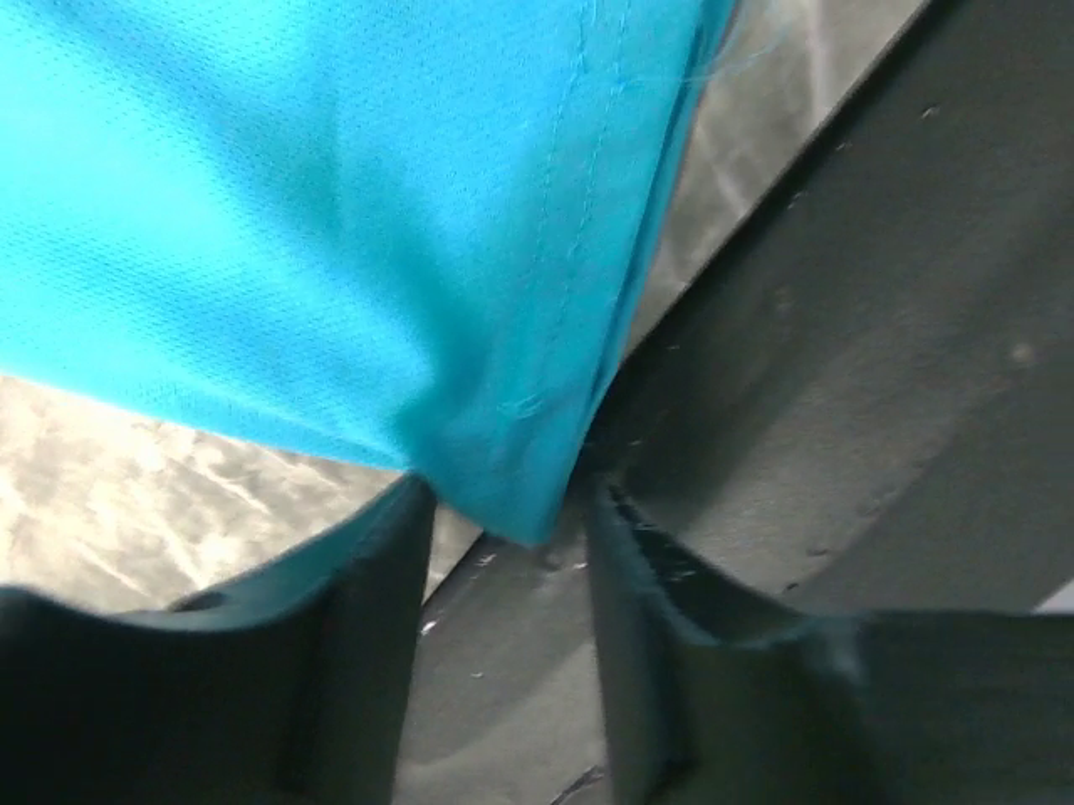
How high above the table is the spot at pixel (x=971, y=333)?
0.0 inches
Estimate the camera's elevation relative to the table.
5.3 inches
